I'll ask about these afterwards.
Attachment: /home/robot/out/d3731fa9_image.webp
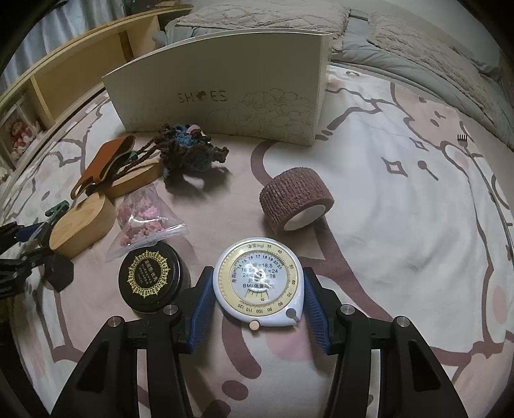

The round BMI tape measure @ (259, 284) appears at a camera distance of 0.103 m.
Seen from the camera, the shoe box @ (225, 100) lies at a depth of 0.174 m.
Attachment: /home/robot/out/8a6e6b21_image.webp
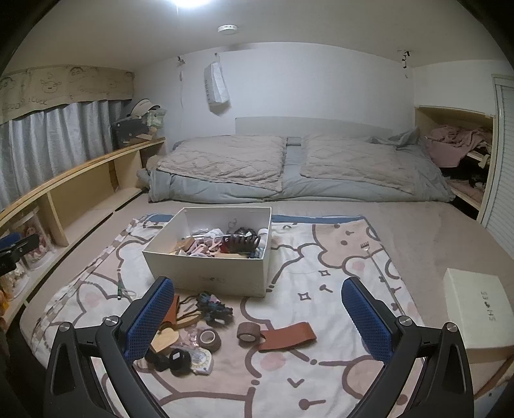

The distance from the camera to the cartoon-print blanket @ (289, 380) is 0.256 m.
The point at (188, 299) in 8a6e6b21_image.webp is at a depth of 0.439 m.
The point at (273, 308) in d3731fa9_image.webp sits 0.097 m from the camera.
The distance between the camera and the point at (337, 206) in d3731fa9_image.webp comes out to 0.145 m.
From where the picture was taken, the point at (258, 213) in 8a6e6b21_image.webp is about 0.638 m away.
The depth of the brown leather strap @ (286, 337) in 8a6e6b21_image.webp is 0.327 m.
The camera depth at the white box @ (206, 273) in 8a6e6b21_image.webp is 0.432 m.
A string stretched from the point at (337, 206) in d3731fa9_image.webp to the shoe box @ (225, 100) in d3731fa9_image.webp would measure 0.150 m.
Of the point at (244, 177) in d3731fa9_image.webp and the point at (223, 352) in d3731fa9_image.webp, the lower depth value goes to the point at (223, 352) in d3731fa9_image.webp.
